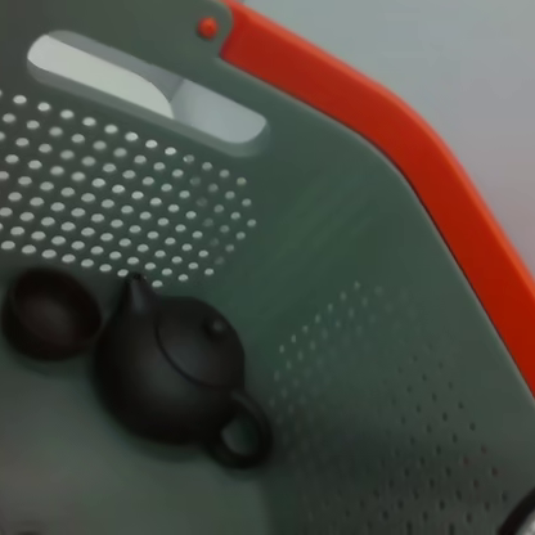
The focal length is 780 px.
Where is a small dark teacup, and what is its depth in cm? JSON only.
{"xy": [53, 310], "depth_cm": 38.1}
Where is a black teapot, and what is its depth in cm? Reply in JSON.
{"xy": [174, 368], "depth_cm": 36.3}
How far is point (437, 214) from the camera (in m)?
0.344
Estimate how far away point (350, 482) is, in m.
0.360
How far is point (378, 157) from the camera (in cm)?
36.4
